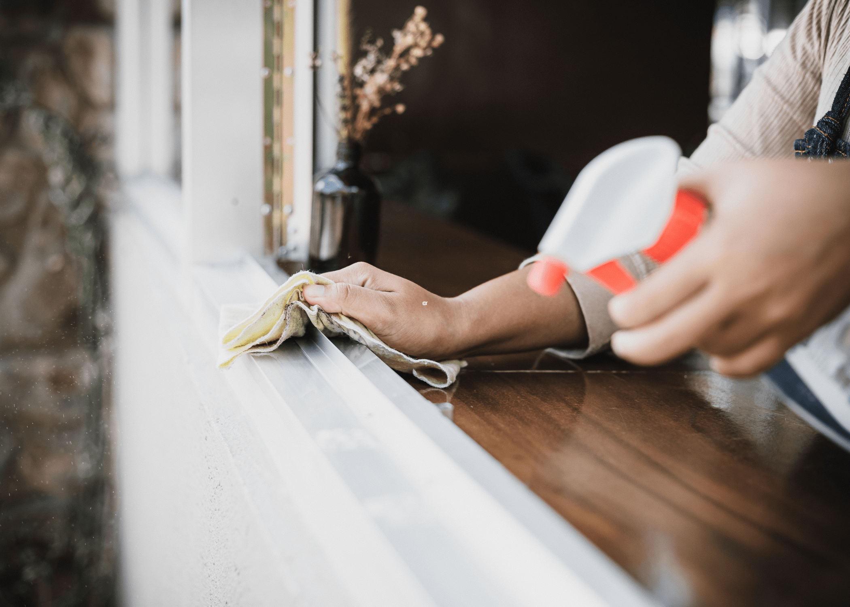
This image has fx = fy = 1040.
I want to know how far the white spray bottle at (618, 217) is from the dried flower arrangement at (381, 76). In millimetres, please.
714 millimetres

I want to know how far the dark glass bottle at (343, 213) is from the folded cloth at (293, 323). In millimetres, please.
298 millimetres

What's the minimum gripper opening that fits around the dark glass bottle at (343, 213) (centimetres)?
7.8 centimetres

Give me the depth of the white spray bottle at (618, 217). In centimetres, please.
60.6 centimetres

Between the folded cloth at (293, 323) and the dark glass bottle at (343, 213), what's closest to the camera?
the folded cloth

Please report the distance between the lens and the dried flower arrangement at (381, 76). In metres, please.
1.264 metres

